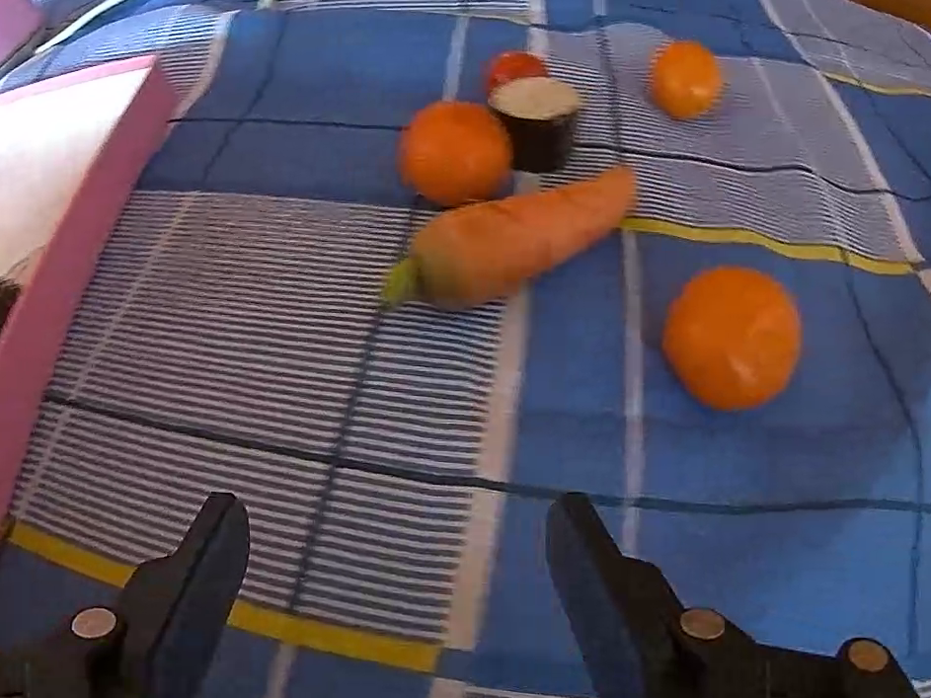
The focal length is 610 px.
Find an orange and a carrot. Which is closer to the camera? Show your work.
Orange: pixel (735, 334), depth ≈ 14.1 cm
Carrot: pixel (477, 254), depth ≈ 16.9 cm
Compare the depths: 14.1 < 16.9
Closer: orange
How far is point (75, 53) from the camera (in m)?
0.32
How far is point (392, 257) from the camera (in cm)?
20.4
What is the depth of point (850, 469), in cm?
13.2
